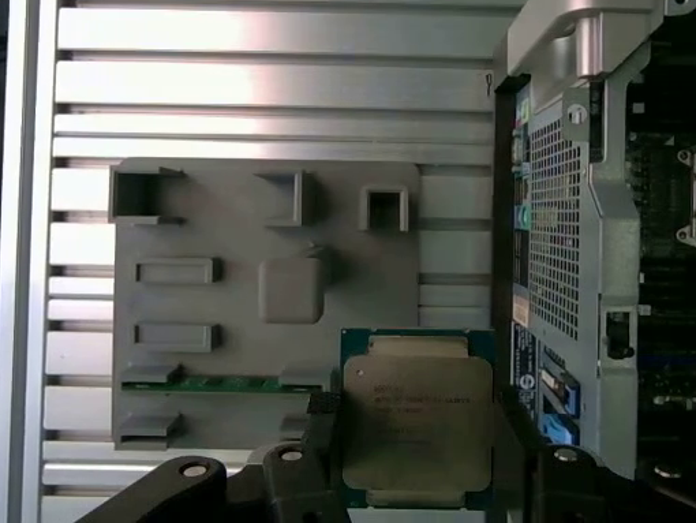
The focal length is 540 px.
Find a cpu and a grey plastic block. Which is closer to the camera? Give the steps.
Cpu: at (414, 426), depth: about 15.2 cm
Grey plastic block: at (265, 297), depth: about 25.0 cm
Depths: 15.2 < 25.0
Closer to the camera: cpu
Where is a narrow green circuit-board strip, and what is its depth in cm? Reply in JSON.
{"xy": [231, 383], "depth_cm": 37.2}
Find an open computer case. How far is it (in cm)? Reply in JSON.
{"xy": [587, 182], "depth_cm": 24.4}
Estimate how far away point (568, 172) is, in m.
0.272
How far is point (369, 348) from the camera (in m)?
0.155
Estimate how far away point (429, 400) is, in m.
0.152
